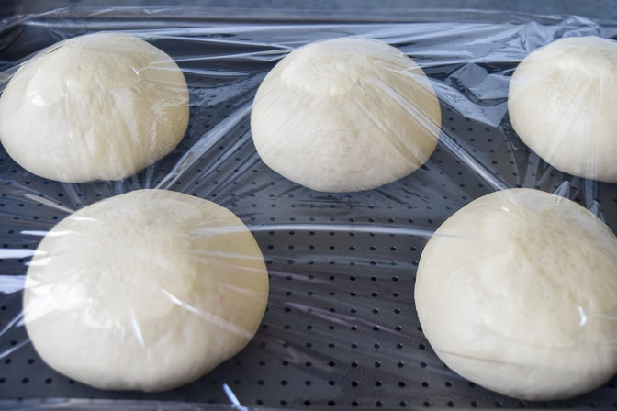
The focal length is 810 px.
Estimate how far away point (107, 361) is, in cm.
34.0
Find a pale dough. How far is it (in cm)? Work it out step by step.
Position in the image: (145, 291)
Endpoints: (24, 315), (264, 267)
Span in the image = sqrt((264 - 24)^2 + (315 - 267)^2) = 245 px
Real span: about 10.5 cm
Distance from the camera = focal length * real span / span in the image = 810 * 10.5 / 245 = 34.7 cm
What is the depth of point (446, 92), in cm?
45.1
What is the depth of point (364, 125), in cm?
41.5
